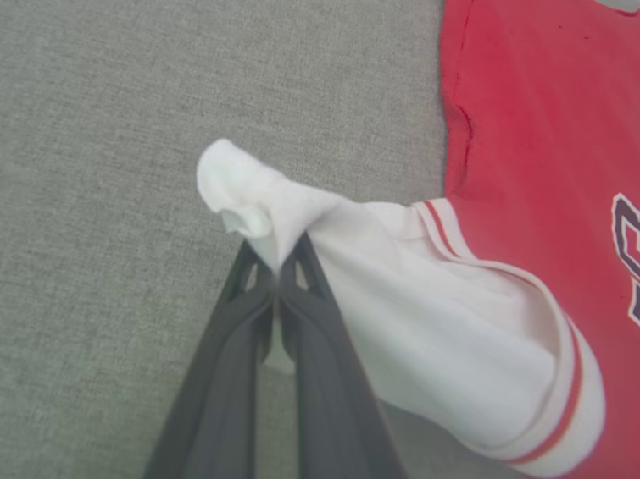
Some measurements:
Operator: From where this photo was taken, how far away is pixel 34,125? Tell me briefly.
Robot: Close to 15.8 cm.
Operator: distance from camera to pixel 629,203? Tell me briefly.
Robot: About 22.3 cm.
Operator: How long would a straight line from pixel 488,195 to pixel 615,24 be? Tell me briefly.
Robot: Around 23.2 cm.
